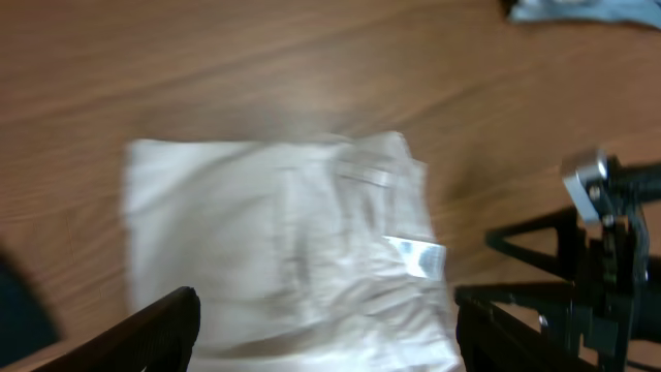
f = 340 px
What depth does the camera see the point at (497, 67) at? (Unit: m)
0.385
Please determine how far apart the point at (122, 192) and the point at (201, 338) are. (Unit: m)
0.160
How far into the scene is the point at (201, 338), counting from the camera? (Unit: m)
0.328
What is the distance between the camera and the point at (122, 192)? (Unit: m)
0.312
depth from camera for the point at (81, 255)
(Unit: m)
0.306
